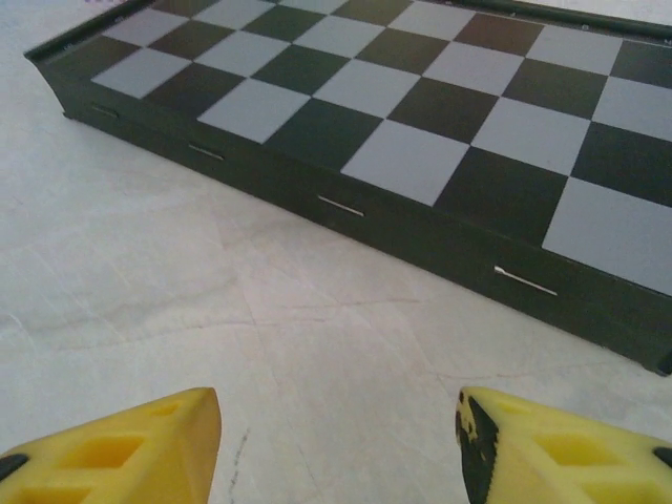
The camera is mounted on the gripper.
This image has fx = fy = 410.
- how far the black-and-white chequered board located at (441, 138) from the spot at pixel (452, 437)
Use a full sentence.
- The distance separating the black-and-white chequered board located at (441, 138) and the spot at pixel (452, 437) is roughly 118 mm.
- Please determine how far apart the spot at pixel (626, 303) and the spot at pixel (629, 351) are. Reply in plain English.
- Straight-line distance, the spot at pixel (626, 303) to the spot at pixel (629, 351): 29 mm.
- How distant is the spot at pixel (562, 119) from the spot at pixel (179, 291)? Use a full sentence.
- In the real scene, the spot at pixel (179, 291) and the spot at pixel (562, 119) are separated by 186 mm, point to point.
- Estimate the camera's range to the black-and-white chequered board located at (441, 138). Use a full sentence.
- From where the picture was taken, the black-and-white chequered board located at (441, 138) is about 176 mm away.
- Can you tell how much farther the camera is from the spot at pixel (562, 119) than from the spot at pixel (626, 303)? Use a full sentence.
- The distance from the camera to the spot at pixel (562, 119) exceeds that to the spot at pixel (626, 303) by 47 mm.
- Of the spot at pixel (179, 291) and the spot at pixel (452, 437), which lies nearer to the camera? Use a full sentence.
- Of the spot at pixel (179, 291) and the spot at pixel (452, 437), the one in front from the camera's view is the spot at pixel (452, 437).
